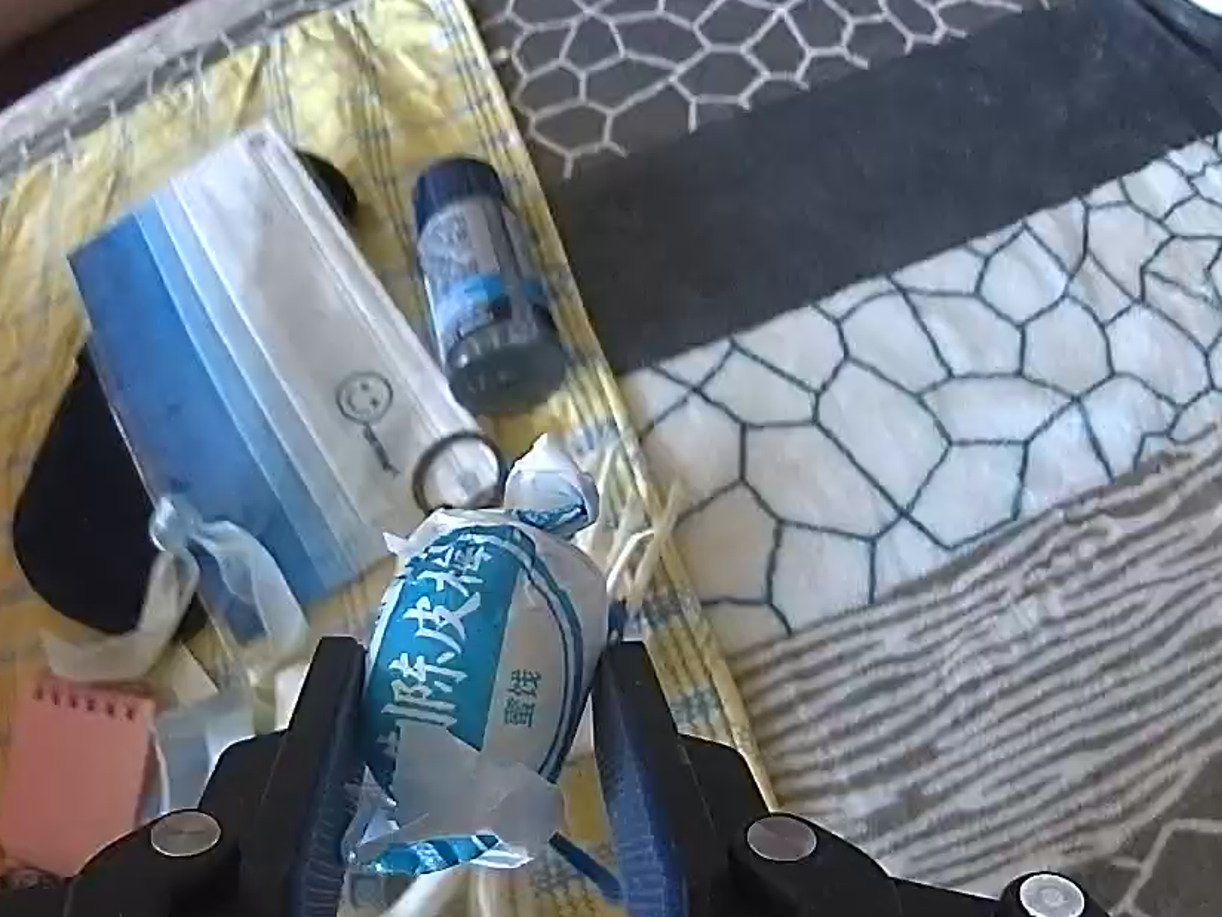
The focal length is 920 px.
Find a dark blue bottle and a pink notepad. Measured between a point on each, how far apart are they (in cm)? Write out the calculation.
Dark blue bottle: at (487, 287), depth ≈ 26.8 cm
Pink notepad: at (71, 778), depth ≈ 25.8 cm
Offset across the image ≈ 20.4 cm
Depth offset = 26.8 − 25.8 = 1.0 cm
Distance = √(offset across the image² + depth offset²) = √(20.4² + 1.0²) = 20.4 cm
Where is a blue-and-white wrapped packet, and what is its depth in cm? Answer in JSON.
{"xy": [479, 644], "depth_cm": 10.8}
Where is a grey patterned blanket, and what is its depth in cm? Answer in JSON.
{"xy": [1095, 480], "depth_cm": 21.0}
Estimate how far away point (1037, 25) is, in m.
0.292
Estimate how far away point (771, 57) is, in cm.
32.8
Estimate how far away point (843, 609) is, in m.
0.221
